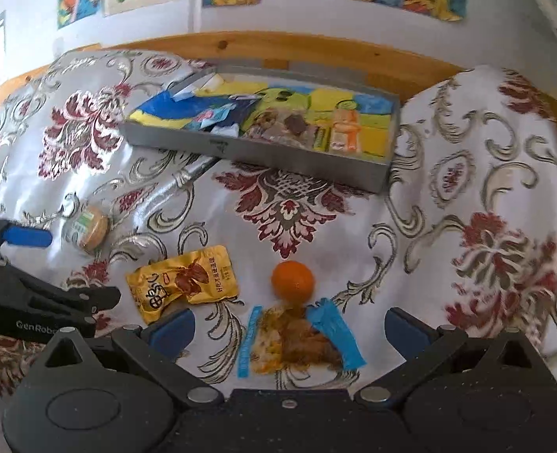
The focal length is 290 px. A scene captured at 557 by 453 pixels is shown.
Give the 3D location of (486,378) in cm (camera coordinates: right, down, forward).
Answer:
(5.0, 3.6, 5.0)

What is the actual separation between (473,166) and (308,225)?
0.173 meters

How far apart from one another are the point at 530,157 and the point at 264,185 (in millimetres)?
274

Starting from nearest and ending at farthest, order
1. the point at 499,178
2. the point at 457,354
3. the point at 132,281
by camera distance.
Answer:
the point at 457,354, the point at 499,178, the point at 132,281

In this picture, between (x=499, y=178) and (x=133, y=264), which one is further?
(x=133, y=264)

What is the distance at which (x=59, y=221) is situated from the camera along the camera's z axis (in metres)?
0.293

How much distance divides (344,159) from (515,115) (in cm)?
21.3

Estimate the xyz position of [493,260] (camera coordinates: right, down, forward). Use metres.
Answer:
(0.161, 0.024, 0.177)

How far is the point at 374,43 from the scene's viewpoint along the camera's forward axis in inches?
16.56

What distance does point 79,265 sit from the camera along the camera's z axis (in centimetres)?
27.0

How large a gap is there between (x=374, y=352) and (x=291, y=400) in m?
0.162

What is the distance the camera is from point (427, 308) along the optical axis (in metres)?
0.186

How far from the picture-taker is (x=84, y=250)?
0.876 ft

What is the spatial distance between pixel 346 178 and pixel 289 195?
0.199 feet

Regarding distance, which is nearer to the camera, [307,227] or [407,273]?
[407,273]

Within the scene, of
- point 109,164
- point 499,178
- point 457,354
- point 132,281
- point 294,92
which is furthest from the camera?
point 294,92

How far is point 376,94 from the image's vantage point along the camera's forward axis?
44.3 centimetres

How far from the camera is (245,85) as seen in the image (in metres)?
0.497

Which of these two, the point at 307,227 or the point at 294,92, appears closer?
the point at 307,227

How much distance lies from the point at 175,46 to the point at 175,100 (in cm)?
18.2

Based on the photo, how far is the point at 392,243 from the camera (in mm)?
253

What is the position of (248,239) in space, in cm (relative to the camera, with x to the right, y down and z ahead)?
(-2.9, 1.3, 28.1)

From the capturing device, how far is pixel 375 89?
1.433ft
